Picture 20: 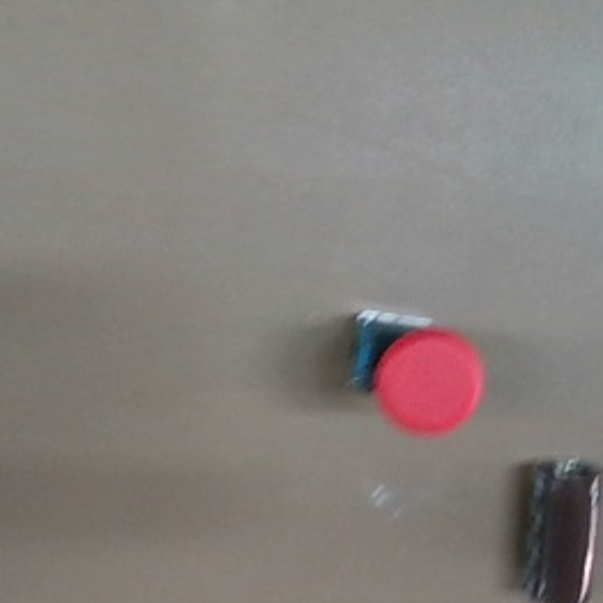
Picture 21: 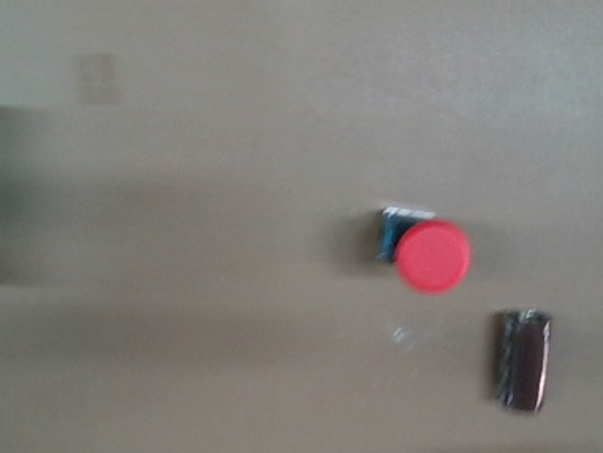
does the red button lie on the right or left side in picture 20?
Right
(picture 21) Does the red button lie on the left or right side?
Right
